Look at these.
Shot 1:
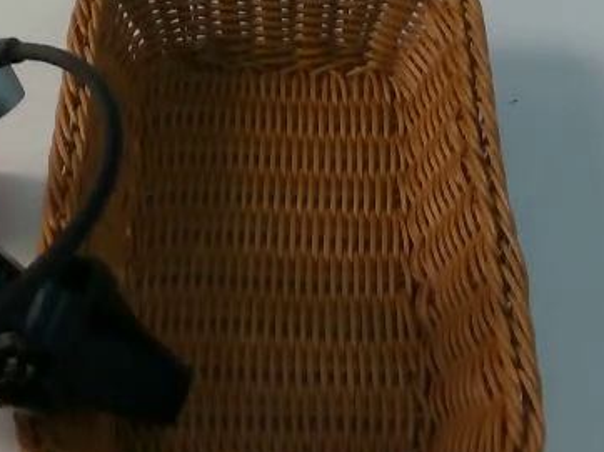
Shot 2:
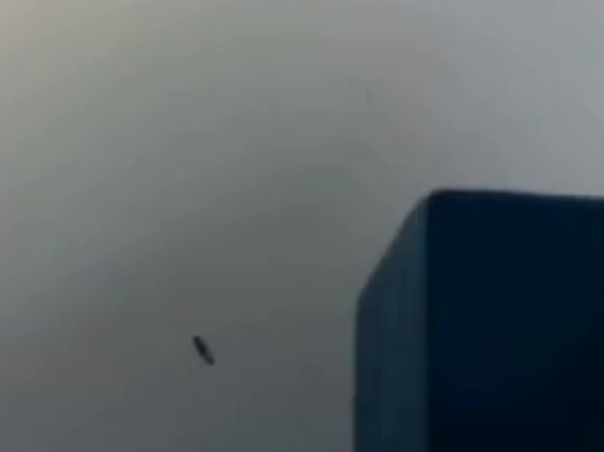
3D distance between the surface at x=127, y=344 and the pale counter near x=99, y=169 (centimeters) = 3.9
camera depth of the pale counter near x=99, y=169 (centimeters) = 22.2
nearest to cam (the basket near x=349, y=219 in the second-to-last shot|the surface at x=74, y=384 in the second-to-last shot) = surface at x=74, y=384 in the second-to-last shot
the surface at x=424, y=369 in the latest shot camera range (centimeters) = 10.0
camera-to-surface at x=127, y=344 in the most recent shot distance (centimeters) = 21.6
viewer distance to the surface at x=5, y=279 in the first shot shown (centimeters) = 32.4
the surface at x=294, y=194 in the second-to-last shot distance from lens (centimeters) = 51.6
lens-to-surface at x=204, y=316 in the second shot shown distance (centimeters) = 22.0
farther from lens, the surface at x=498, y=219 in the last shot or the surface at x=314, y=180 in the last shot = surface at x=314, y=180 in the last shot
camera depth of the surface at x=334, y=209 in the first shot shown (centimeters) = 51.2
